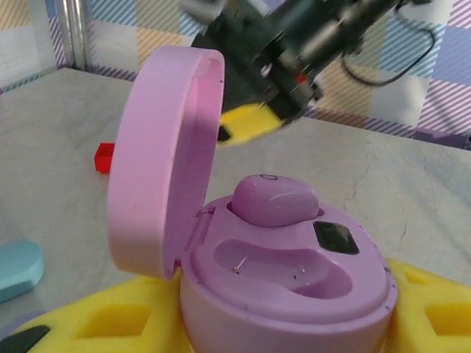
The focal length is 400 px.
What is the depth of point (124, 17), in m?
0.718
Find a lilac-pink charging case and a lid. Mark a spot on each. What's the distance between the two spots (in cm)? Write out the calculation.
Lilac-pink charging case: pixel (299, 305), depth ≈ 6.5 cm
Lid: pixel (163, 169), depth ≈ 6.3 cm
Gap in the image plane ≈ 3.1 cm
Depth gap = 6.5 - 6.3 = 0.2 cm
Straight-line distance = √(gap in the image plane² + depth gap²) = √(3.1² + 0.2²) = 3.1 cm
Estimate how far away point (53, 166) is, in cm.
44.6
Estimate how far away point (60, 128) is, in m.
0.519
